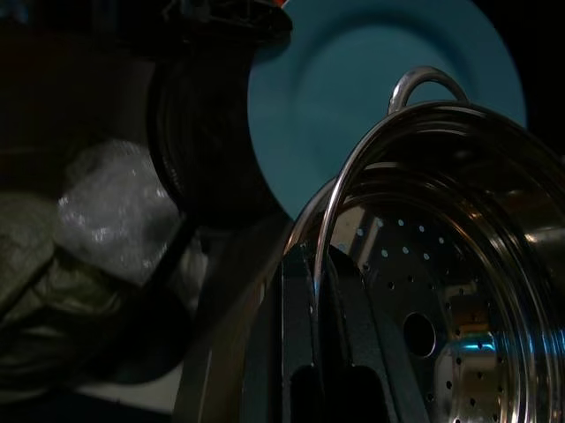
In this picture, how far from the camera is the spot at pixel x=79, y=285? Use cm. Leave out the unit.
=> 67.4
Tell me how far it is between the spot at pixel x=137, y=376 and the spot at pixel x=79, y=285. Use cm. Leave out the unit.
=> 32.0
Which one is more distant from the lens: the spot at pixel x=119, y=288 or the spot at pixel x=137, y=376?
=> spot at pixel x=137, y=376
